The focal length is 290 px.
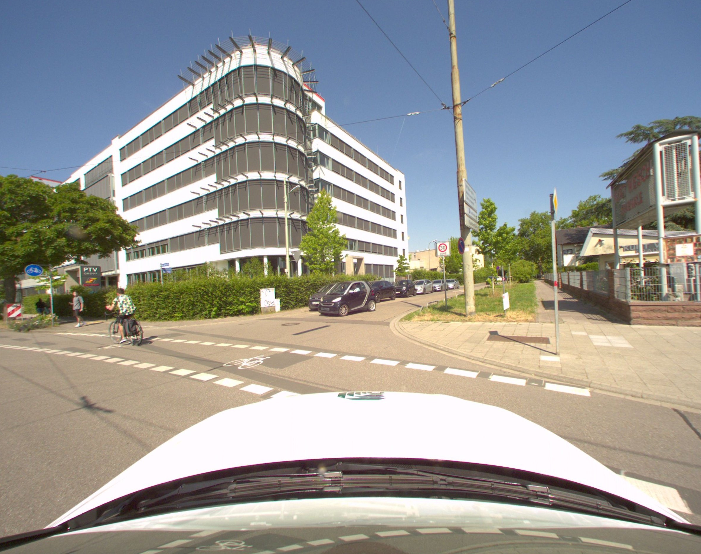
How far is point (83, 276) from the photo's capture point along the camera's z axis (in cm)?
3792

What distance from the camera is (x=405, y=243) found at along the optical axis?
53.0 m

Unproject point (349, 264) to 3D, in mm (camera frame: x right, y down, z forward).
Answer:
(-128, -1458, 34810)

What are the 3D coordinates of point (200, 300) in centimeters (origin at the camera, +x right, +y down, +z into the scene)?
(-757, 117, 1458)

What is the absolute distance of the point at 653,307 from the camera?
6.75 m

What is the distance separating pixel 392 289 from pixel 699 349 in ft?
55.8

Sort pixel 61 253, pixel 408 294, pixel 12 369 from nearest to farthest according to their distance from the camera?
pixel 12 369 < pixel 61 253 < pixel 408 294

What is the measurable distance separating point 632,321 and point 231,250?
982 inches

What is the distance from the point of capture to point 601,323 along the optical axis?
6.98 m

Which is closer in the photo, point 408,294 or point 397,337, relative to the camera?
point 397,337

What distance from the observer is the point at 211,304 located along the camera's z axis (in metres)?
14.7

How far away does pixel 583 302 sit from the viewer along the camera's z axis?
11.1 metres

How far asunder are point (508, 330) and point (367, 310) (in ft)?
22.8

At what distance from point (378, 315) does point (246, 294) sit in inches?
307

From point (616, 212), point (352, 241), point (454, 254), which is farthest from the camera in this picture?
point (454, 254)

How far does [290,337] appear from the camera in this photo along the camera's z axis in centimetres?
765

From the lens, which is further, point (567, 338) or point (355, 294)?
point (355, 294)

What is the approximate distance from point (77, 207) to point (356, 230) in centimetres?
2716

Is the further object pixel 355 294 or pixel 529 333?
pixel 355 294

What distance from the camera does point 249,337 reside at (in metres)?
8.13

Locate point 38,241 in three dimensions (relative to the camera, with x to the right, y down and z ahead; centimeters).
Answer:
(-1586, -177, 1496)

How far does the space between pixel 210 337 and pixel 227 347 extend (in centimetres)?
194

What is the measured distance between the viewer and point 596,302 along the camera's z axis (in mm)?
10434
